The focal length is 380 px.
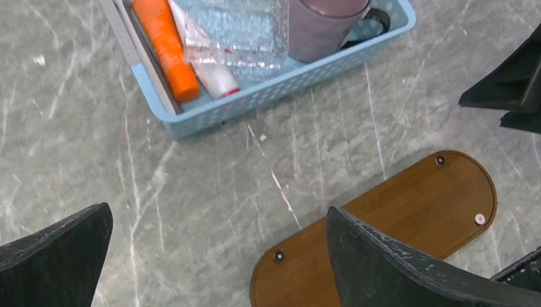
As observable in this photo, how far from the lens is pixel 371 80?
48.7 cm

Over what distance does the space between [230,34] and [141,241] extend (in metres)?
0.255

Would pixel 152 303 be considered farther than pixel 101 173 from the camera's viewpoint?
No

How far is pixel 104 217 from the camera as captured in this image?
13.7 cm

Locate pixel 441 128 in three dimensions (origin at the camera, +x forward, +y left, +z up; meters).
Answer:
(0.491, -0.211, 0.031)

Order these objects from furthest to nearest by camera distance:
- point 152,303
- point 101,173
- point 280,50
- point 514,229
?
point 514,229, point 280,50, point 101,173, point 152,303

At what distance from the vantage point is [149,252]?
1.195ft

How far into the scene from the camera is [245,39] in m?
0.445

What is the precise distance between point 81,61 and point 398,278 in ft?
1.370

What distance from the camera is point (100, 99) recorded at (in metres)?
0.397

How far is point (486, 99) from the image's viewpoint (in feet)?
1.239

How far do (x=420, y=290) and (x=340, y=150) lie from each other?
0.377 metres

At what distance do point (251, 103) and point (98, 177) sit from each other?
0.582ft

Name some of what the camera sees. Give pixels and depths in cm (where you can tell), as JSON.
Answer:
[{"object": "bright orange toothpaste tube", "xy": [164, 41], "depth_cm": 40.3}, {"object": "blue slatted plastic basket", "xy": [273, 91]}]

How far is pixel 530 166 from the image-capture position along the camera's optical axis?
1.661 feet

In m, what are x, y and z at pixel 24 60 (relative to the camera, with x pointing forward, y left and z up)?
(0.388, 0.267, 0.102)

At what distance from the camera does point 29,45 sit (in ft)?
1.293

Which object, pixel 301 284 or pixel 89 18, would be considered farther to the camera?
pixel 89 18
